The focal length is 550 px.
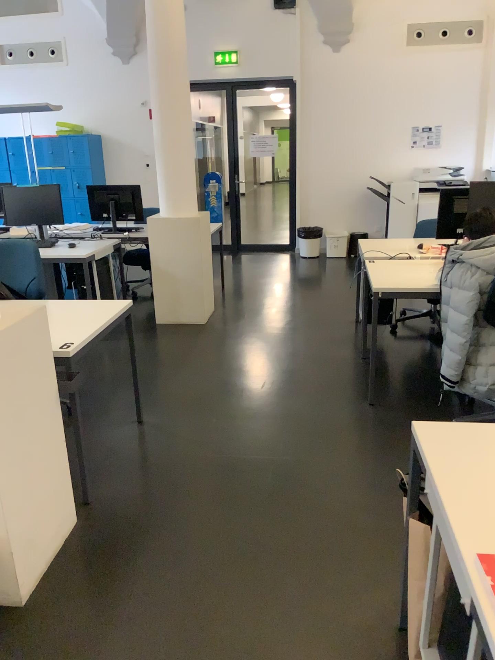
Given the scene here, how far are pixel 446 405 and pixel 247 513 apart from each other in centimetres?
149

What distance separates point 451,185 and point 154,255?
2.51m

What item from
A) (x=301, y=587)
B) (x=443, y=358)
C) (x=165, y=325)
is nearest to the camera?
(x=301, y=587)

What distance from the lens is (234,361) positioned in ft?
13.3

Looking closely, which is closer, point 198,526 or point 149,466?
point 198,526

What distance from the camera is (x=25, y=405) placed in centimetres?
191

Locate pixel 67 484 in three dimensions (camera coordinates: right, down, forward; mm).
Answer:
(-726, 655, 2221)

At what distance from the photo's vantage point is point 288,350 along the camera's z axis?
13.8 ft

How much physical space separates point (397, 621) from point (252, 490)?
885 mm

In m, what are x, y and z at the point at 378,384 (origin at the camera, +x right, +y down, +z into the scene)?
(0.80, 0.37, 3.29)

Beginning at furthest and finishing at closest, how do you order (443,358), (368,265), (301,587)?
1. (368,265)
2. (443,358)
3. (301,587)

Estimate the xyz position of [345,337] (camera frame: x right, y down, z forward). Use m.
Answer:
(0.81, 0.12, 4.48)

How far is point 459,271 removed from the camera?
274 centimetres

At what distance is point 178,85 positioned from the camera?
4492 millimetres

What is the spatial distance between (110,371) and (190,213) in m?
1.63

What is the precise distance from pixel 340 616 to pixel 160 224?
145 inches

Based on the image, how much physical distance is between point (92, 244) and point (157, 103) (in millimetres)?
1317

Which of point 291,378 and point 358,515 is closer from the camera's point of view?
point 358,515

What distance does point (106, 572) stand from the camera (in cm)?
203

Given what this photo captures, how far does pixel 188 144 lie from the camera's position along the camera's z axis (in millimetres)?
4676

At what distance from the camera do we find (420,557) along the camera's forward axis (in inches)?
60.0

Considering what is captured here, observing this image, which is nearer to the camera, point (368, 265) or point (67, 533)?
point (67, 533)

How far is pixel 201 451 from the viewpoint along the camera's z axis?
284 centimetres
